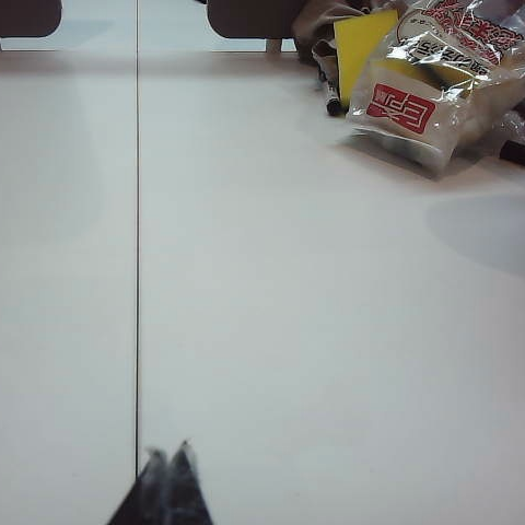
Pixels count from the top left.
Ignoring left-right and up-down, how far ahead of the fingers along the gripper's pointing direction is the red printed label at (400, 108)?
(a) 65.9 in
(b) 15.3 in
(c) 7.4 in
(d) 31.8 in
(b) 15.3 in
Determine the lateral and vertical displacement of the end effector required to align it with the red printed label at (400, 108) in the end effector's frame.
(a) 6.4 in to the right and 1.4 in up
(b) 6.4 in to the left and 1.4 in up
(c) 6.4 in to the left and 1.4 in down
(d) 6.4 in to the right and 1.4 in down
(d) 6.4 in to the right and 1.4 in down
